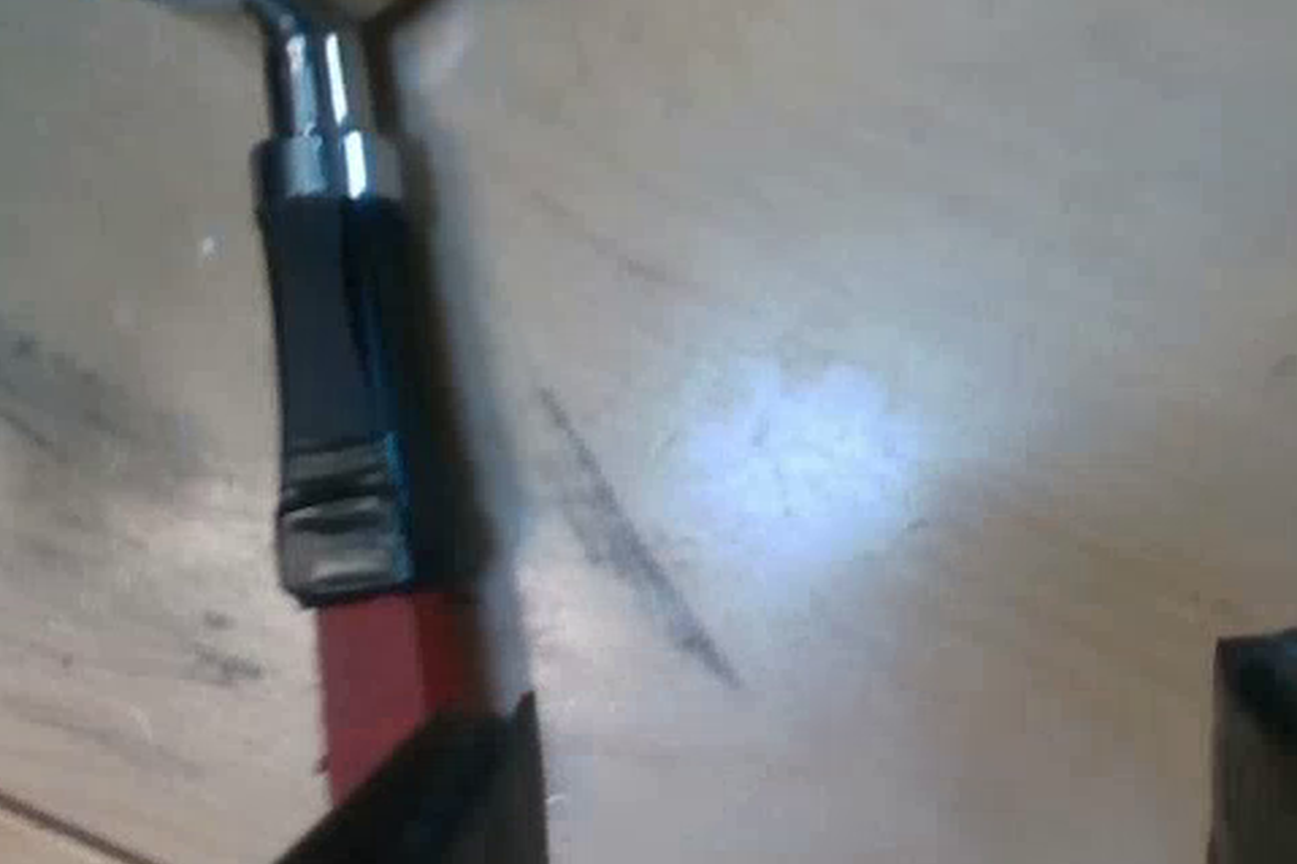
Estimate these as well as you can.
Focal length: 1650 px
[INFO] the handle seen at (x=361, y=534) - width (millimeters): 24
[INFO] the handle seen at (x=361, y=534) measured length (millimeters): 70
[INFO] range to the handle seen at (x=361, y=534) (millimeters): 287
